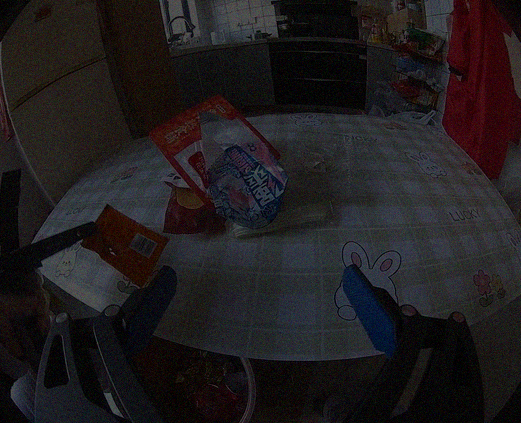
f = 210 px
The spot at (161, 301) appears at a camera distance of 0.088 m.
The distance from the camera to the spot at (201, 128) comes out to 0.261 m.
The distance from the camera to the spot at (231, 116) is 0.276 m.
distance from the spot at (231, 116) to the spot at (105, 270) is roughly 0.294 m
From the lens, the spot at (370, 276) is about 0.190 m away.
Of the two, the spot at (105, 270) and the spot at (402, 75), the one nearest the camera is the spot at (105, 270).
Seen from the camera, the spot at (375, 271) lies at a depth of 0.193 m.
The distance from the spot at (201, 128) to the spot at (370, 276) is 0.278 m.
